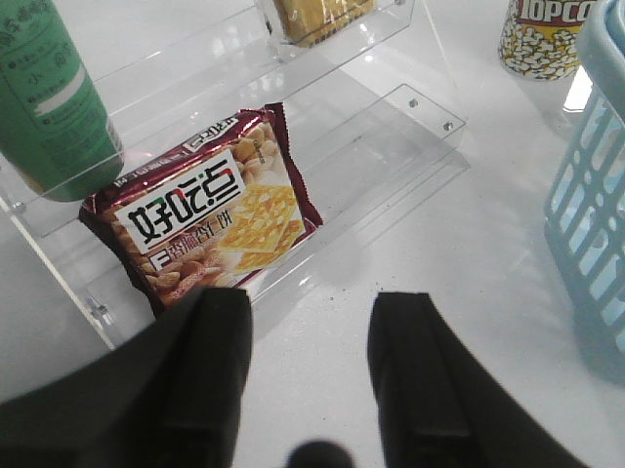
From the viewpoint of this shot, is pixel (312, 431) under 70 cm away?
yep
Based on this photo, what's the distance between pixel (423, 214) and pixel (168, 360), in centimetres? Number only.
36.3
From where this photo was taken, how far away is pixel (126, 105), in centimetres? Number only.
51.9
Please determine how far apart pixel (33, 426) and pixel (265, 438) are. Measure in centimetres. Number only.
28.5
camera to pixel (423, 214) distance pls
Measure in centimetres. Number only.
42.5
